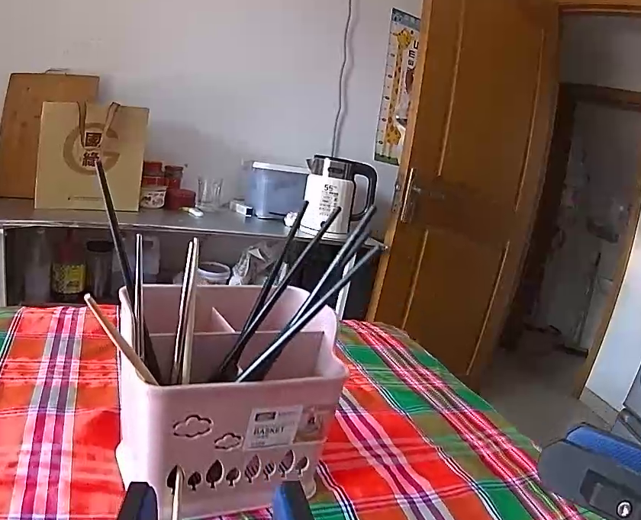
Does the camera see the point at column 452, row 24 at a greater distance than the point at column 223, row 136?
No.
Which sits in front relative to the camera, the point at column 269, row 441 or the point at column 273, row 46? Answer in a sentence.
Pretty sure it's the point at column 269, row 441.
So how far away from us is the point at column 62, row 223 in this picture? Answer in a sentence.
It's about 3 feet away.
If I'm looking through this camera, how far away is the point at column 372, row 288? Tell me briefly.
Around 5 feet.
